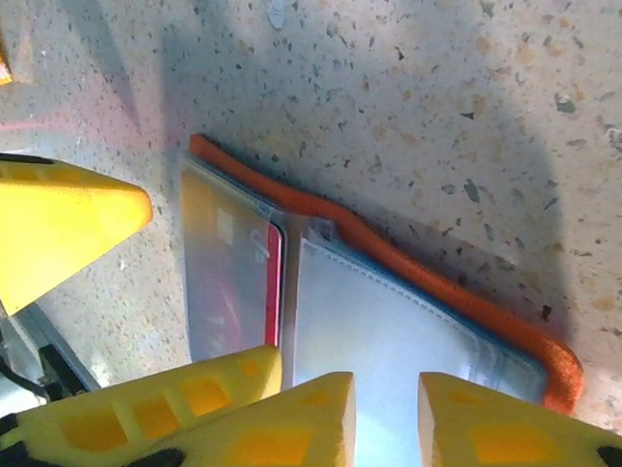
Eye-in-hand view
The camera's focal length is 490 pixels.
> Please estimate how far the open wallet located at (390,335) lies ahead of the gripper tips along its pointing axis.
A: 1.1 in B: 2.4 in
A
